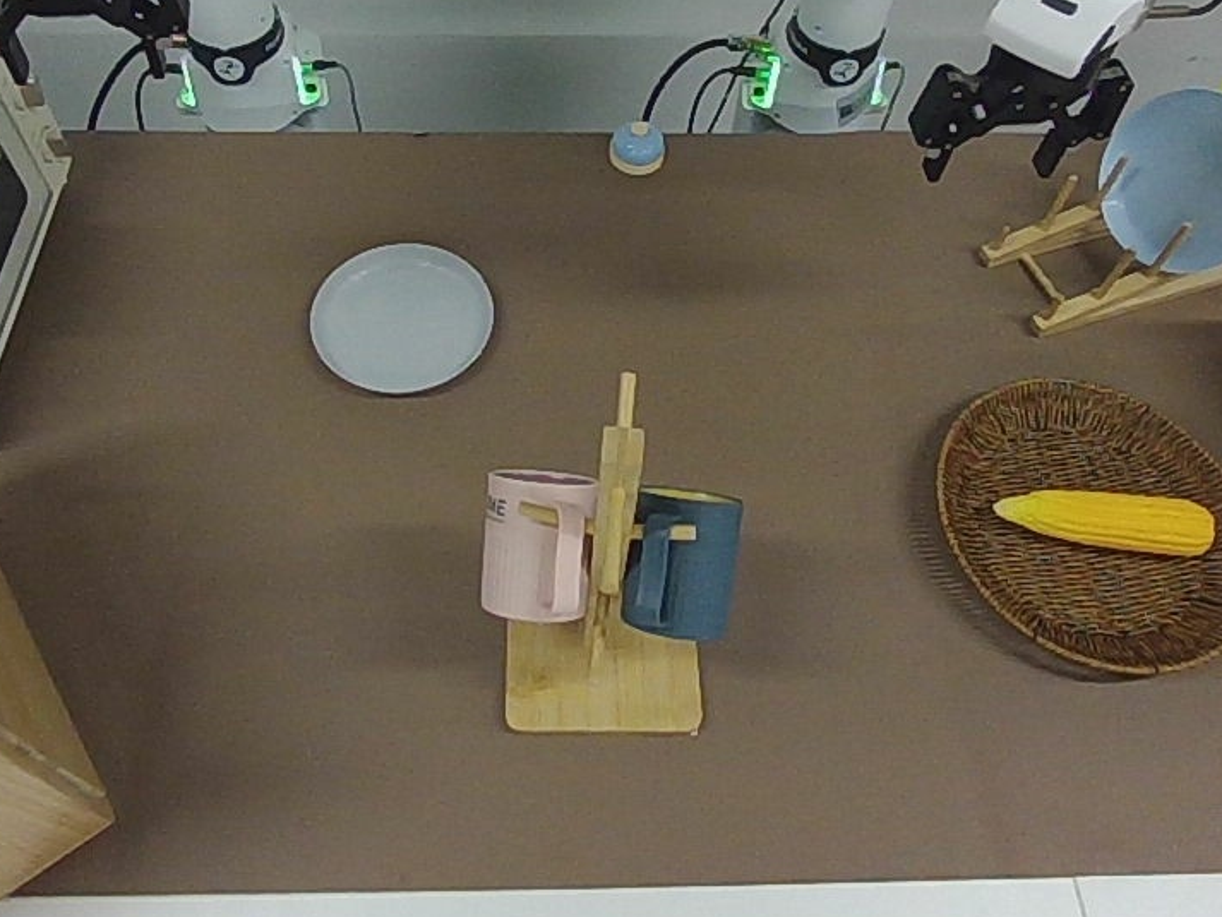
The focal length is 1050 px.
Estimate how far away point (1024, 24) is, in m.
0.657
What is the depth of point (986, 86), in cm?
75.9
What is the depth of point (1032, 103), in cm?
77.2
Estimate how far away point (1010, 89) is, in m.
0.760
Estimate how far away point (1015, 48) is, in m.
0.665
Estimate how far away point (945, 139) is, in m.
0.798
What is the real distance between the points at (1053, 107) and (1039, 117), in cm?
2.0
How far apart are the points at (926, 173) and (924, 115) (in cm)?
5.3
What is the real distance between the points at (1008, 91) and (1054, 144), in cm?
9.2
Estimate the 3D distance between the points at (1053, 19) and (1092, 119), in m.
0.188
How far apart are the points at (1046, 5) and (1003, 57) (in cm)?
7.9
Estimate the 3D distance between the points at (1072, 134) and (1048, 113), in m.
0.047
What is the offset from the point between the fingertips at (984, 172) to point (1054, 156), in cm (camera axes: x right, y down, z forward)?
4.6, -0.9, -2.3
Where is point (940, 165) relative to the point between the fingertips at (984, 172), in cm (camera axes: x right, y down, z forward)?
-4.6, -0.1, -2.8
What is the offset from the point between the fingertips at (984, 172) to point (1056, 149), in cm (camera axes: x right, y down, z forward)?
4.5, -1.4, -2.7
